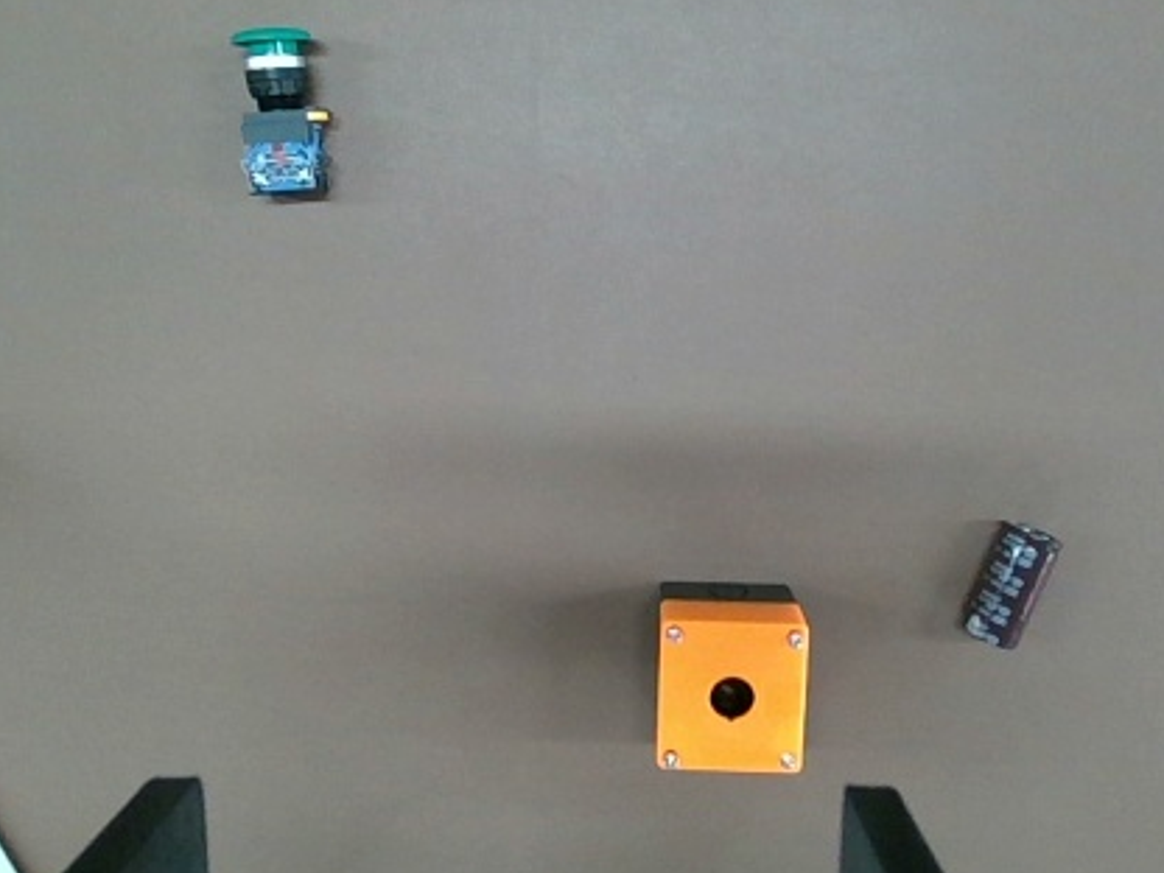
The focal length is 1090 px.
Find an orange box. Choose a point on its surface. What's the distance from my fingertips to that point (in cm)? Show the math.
Where the fingertips would meet: at (534, 812), depth ≈ 16.4 cm
Orange box: at (731, 639), depth ≈ 52.6 cm
Forward = object depth - fingertip depth = 52.6 - 16.4 = 36.2 cm
Right of the fingertips ≈ 7.2 cm
Down from the fingertips ≈ 4.7 cm
Straight-line distance = √(forward² + right² + down²) = √(36.2² + 7.2² + 4.7²) = 37.2 cm
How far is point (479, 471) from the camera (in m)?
0.580
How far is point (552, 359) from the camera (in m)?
0.568
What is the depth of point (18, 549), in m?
0.597
